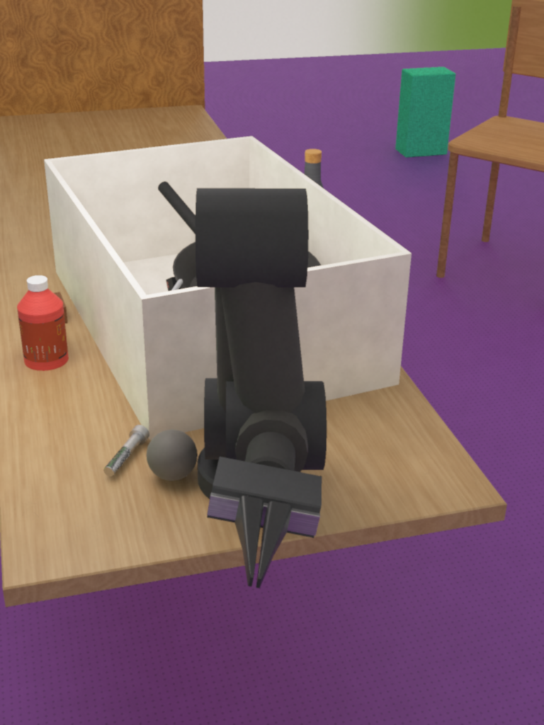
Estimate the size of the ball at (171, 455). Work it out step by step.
Physical size ~ 6.5 cm
Opposite edges: (146, 455), (197, 455)
Size in the image = 197 - 146 = 51 px
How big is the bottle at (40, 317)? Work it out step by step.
Physical size ~ 14.9 cm
Opposite edges: (36, 275), (47, 369)
Size in the image = sqrt((47 - 36)**2 + (369 - 275)**2) = 95 px
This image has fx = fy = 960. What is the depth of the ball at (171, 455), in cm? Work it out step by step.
Depth = focal length * physical size / size in the image = 960 * 6.5 / 51 = 122.4 cm
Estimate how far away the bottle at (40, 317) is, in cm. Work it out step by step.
Depth = focal length * physical size / size in the image = 960 * 14.9 / 95 = 150.6 cm
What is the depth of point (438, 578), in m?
1.98
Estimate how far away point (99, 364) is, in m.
1.52
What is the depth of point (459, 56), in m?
6.15
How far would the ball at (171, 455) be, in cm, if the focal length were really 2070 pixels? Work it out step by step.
Depth = focal length * physical size / size in the image = 2070 * 6.5 / 51 = 263.8 cm
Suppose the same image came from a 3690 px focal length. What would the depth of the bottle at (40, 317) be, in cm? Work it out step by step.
Depth = focal length * physical size / size in the image = 3690 * 14.9 / 95 = 578.7 cm
